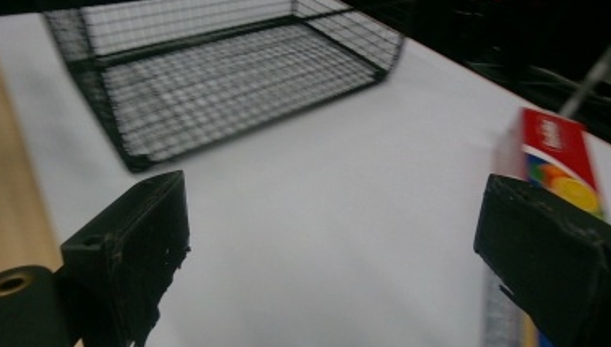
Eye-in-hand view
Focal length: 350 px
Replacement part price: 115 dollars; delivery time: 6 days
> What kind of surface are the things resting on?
They are resting on a smooth white surface, like a tabletop.
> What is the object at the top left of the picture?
A dark wire mesh basket
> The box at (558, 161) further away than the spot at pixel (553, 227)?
Yes
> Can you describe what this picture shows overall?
Two dark gripper fingers reach in from the lower left and lower right over a white surface. A dark wire mesh basket sits toward the top, and a colorful box with a red top section stands at the right. The picture is somewhat blurry, and the area beyond the surface is dark.
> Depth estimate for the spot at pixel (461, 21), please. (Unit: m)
1.686 metres
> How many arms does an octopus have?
An octopus has eight arms.
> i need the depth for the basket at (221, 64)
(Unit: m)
0.421 metres
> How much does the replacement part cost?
The replacement part costs 115 dollars.
